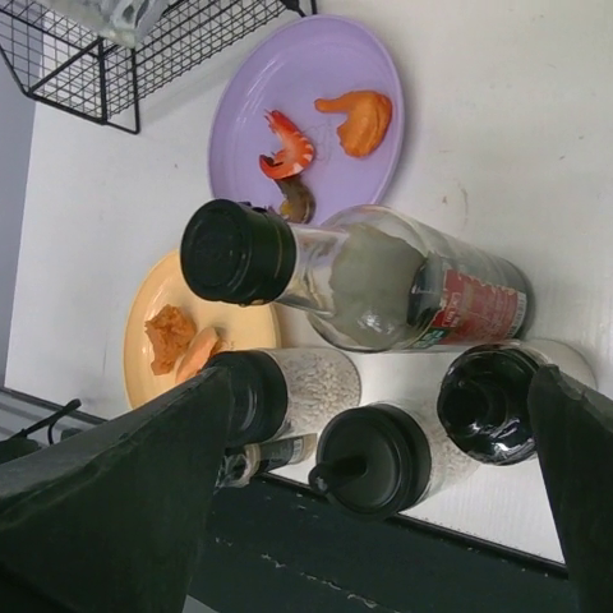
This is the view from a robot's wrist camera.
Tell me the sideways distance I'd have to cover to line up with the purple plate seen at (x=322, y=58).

5.1 centimeters to the left to line up with the purple plate seen at (x=322, y=58).

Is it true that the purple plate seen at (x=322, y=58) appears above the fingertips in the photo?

Yes.

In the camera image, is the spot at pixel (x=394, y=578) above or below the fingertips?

The spot at pixel (x=394, y=578) appears below the fingertips in the camera image.

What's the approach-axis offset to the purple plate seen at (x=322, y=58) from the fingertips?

About 36.9 centimeters along the axis.

